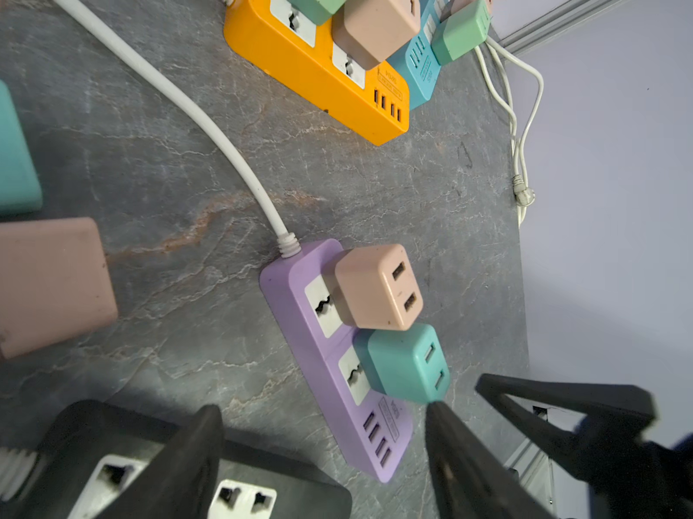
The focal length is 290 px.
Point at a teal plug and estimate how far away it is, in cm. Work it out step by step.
Pixel: (405, 364)
Endpoints: (363, 370), (445, 361)
Span in the image = sqrt((445 - 363)^2 + (370 - 361)^2) = 82 px
Actual span ≈ 5.0 cm
Depth = focal length * actual span / span in the image = 290 * 5.0 / 82 = 17.7 cm
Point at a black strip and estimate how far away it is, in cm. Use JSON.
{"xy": [240, 494], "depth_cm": 13.4}
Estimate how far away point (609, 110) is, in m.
0.522
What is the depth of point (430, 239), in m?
0.330
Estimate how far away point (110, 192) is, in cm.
13.7
